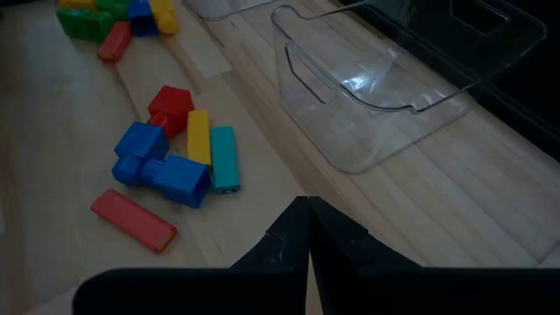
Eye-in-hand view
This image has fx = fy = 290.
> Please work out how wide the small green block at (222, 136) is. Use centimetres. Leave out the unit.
2.4
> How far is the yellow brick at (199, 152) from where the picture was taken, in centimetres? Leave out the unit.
28.6
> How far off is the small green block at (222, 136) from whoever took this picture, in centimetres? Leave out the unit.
30.1
